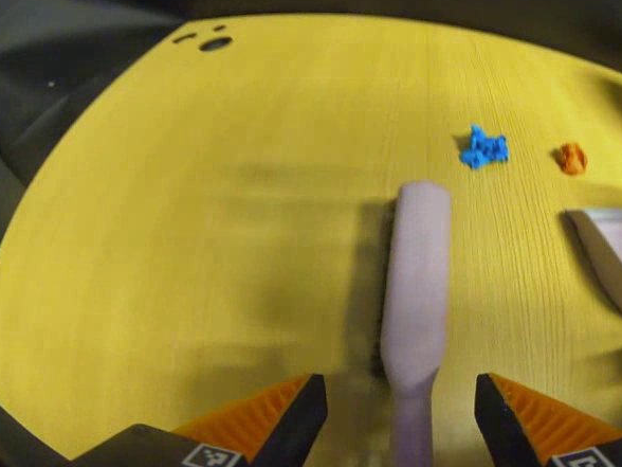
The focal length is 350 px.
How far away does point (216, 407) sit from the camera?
210 millimetres

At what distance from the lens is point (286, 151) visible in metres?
0.32

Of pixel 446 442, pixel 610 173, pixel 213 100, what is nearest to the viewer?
pixel 446 442

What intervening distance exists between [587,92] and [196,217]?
554 mm

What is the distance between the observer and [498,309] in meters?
0.22

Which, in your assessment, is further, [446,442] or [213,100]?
[213,100]

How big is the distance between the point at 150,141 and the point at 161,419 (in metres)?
0.31

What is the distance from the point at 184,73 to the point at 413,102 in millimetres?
327

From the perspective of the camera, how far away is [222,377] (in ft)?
0.73

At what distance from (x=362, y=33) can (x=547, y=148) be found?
336 mm

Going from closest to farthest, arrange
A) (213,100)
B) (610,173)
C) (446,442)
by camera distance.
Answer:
(446,442) → (610,173) → (213,100)

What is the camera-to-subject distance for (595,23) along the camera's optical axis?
0.29 metres

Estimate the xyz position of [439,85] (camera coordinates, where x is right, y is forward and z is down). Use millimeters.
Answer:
(145, 351, -206)

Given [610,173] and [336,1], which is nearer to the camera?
[610,173]

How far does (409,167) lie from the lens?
0.29m

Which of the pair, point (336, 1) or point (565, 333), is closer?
point (565, 333)

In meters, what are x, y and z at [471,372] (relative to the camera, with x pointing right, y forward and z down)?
(0.105, 0.199, 0.112)

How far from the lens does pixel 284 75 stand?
0.38 metres

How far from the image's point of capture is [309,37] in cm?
43.4

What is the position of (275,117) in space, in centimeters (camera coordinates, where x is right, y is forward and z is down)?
(-4.3, 34.3, -13.9)

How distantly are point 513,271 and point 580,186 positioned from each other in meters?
0.15

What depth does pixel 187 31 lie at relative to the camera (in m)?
0.51

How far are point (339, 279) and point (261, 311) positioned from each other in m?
0.06
